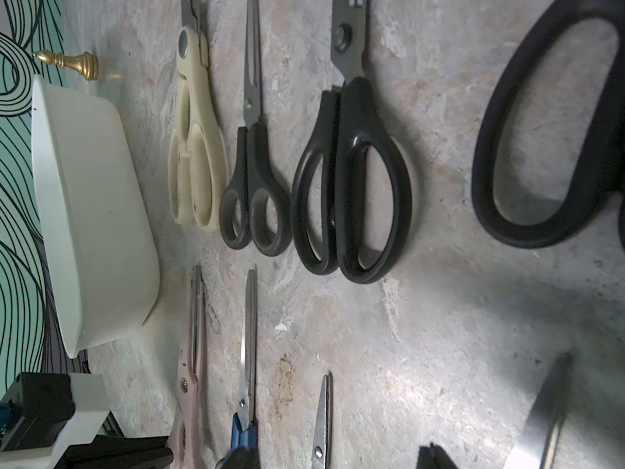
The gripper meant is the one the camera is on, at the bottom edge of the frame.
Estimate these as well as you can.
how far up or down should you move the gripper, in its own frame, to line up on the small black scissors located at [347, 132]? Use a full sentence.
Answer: The vertical component of the small black scissors located at [347, 132]'s offset from the gripper axis, in the wrist image, is 2.8 inches up.
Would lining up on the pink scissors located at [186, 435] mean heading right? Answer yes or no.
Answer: no
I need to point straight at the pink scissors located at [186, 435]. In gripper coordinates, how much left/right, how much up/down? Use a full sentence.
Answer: Aligning the claw with the pink scissors located at [186, 435] in gripper coordinates takes 5.0 inches left and 6.6 inches down.
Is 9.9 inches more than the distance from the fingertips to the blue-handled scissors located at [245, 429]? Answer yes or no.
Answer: yes
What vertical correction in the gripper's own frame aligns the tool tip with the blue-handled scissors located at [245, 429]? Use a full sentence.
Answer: In the tool frame, the vertical correction needed to align with the blue-handled scissors located at [245, 429] is 4.0 inches down.
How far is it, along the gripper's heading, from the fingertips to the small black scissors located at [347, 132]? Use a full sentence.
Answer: Projected onto the approach axis, the distance from the fingertips to the small black scissors located at [347, 132] comes to 3.0 inches.
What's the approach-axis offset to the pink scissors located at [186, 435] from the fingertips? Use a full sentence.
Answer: The along-axis distance from the fingertips to the pink scissors located at [186, 435] works out to 5.7 inches.
